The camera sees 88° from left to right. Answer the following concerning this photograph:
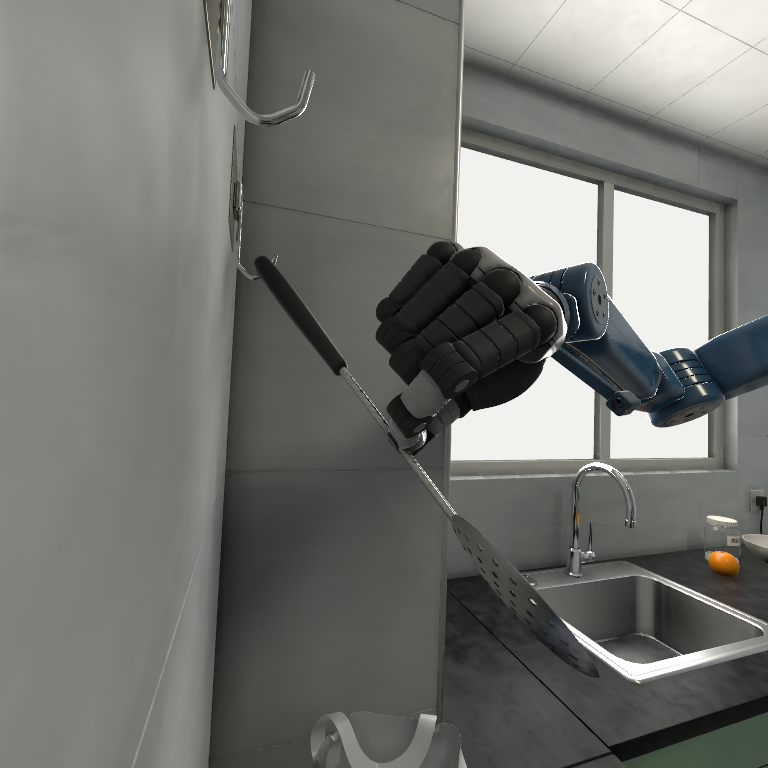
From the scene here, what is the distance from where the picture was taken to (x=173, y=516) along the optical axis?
124 millimetres

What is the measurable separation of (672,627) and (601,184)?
1.507 meters

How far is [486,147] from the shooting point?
4.312 ft

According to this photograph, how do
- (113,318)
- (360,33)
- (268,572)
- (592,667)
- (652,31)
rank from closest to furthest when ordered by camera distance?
(113,318), (592,667), (268,572), (360,33), (652,31)

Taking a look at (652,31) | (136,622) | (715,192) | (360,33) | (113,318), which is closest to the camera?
(113,318)

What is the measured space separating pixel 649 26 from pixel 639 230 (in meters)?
0.670

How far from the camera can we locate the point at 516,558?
1246 mm

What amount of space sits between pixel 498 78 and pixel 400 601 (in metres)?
1.527

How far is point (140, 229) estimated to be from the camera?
0.072 metres

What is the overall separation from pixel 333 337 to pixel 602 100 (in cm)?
152.6

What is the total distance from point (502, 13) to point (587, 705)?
162.5cm

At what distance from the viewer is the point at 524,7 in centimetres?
106.0

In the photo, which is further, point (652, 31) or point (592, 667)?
point (652, 31)

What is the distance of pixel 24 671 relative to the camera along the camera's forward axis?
4.1 cm

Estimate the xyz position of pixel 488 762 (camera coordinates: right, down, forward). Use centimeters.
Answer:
(15.1, 54.9, 57.1)

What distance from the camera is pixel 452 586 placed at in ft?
3.668

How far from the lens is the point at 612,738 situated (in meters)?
0.621

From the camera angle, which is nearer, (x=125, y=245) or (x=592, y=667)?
(x=125, y=245)

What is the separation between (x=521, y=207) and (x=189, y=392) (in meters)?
1.500

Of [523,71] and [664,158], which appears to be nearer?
[523,71]

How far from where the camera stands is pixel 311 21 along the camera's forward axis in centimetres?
47.9

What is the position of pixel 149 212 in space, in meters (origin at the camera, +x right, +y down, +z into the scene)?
(-0.046, -0.034, 0.078)

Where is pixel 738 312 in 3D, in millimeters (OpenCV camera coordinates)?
(1469, -296, 1633)
